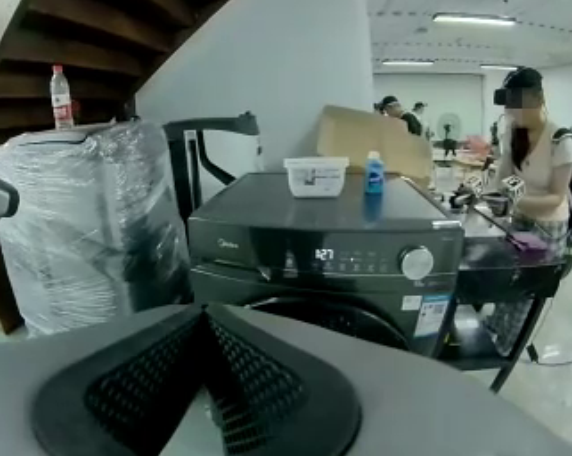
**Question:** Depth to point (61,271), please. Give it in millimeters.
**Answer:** 685

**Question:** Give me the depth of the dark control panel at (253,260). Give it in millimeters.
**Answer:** 584

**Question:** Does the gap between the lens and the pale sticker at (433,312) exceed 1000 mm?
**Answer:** no

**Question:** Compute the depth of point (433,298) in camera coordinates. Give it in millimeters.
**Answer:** 566

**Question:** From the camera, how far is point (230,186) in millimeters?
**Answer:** 855

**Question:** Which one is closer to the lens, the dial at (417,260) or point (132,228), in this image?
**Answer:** dial at (417,260)

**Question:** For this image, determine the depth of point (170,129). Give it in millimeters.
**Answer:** 1331

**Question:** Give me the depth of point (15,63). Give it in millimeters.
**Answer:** 690

